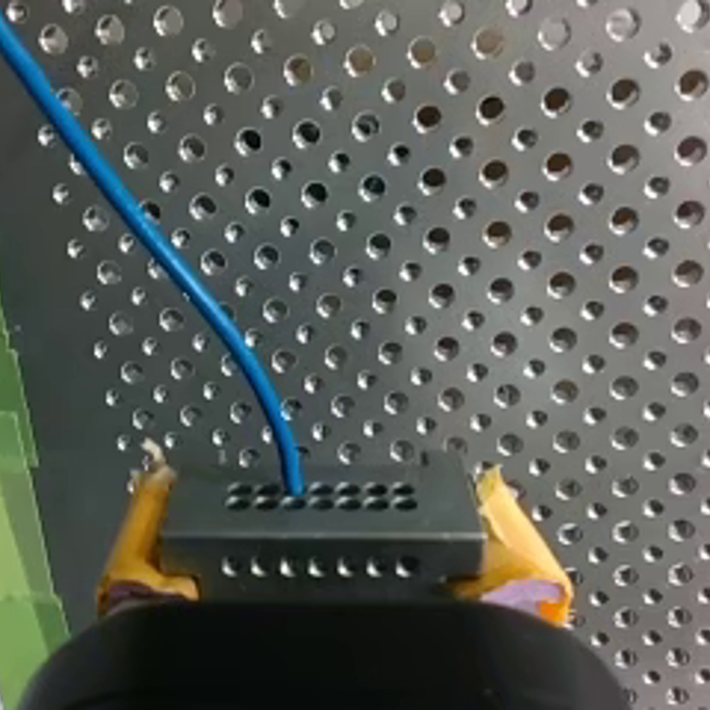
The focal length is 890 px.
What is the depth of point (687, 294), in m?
0.30
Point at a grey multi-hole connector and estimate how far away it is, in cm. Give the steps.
Location: (371, 539)
Edges: (159, 537), (479, 523)
Apparent size = sqrt((479 - 159)**2 + (537 - 523)**2) = 320 px
Physical size ~ 4.0 cm
Distance from the camera = focal length * physical size / apparent size = 890 * 4.0 / 320 = 11.1 cm
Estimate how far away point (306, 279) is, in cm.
32.0
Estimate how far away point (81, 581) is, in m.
0.39
